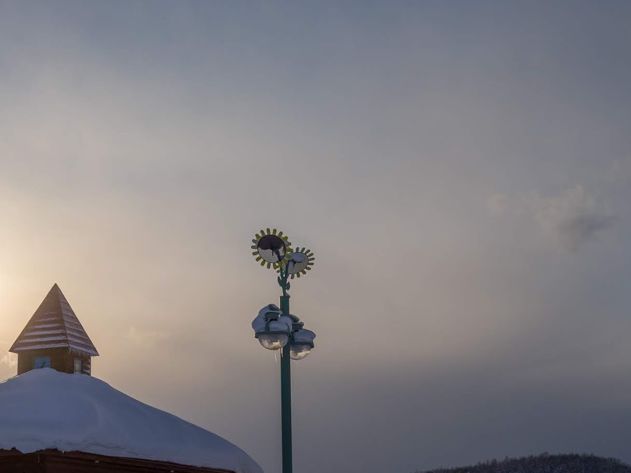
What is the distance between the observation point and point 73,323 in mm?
33133

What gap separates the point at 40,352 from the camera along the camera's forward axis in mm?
32169

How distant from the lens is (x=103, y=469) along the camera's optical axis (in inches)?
895

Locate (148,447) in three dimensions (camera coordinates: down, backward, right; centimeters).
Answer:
(654, -2325, -518)

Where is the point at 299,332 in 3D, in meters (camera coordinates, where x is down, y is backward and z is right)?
(1.93, -15.36, -0.32)

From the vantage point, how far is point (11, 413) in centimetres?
2199

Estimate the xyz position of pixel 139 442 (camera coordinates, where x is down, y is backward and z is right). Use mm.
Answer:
(6324, -23007, -5407)

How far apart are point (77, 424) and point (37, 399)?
2.72 m

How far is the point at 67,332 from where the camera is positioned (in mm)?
32087

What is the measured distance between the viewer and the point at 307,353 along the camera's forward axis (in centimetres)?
1532

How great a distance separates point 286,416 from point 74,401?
36.1ft

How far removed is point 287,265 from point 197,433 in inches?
538

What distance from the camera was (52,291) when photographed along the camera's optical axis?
33896 millimetres

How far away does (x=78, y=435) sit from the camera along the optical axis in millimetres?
20820

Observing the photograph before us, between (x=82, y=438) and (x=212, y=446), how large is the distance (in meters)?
7.58

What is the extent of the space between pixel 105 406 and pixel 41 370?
446 cm

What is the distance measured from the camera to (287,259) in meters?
16.6

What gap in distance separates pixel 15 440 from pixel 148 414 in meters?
6.77
